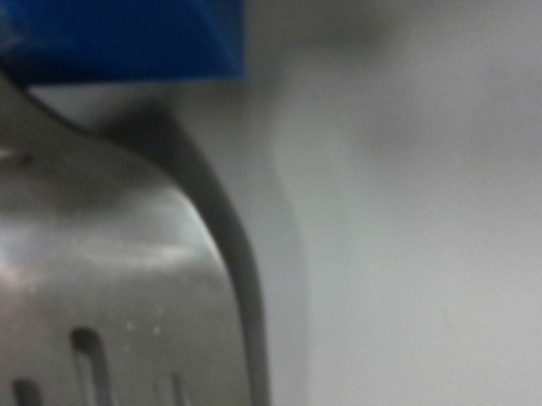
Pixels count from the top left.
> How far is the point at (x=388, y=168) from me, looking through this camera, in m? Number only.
0.074
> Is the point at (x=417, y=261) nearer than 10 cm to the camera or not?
Yes.
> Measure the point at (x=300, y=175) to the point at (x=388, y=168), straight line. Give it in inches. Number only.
0.5
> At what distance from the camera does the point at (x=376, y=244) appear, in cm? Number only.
7.7
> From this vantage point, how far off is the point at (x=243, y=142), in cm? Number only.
7.2
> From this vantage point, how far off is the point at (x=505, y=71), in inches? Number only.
2.8
